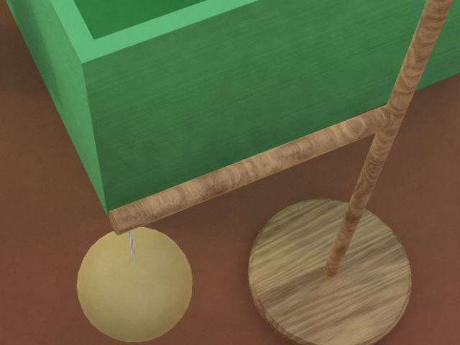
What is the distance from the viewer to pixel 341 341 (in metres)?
0.67

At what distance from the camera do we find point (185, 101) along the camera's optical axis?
0.63 m

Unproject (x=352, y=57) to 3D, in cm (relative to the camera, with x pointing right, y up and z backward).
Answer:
(9.8, 9.2, -69.2)

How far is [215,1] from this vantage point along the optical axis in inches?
22.18

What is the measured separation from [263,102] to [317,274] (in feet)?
0.48

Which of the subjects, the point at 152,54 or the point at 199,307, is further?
the point at 199,307

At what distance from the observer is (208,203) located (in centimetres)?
73.9

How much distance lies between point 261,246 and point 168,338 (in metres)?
0.11

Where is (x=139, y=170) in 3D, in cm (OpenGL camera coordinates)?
(-7.2, 0.1, -68.5)

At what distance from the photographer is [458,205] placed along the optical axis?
2.461 ft

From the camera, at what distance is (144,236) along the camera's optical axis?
1.600 ft

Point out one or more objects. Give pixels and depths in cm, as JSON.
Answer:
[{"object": "ball", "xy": [134, 285], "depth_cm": 47.0}]

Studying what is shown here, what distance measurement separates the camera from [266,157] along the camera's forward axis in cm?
45.4

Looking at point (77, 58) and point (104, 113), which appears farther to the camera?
point (104, 113)

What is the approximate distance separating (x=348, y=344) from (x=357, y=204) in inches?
5.61

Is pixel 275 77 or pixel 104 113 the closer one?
pixel 104 113

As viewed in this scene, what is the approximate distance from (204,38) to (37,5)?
0.14 metres

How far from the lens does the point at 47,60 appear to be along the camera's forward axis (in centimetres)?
69.8
